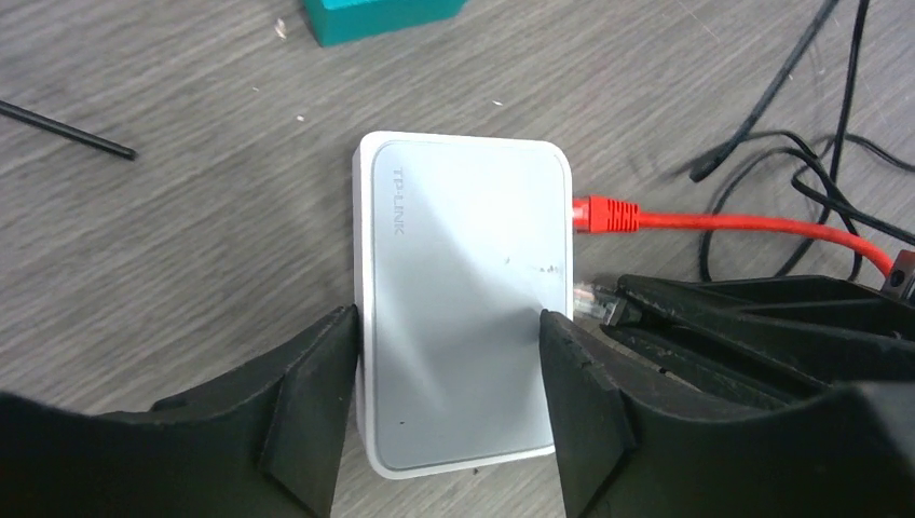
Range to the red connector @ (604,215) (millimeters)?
171 millimeters

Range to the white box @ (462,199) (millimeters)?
141 millimeters

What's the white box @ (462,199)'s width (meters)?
0.068 meters

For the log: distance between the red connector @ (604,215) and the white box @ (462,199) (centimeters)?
6.0 centimeters

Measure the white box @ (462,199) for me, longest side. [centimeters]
10.1 centimeters

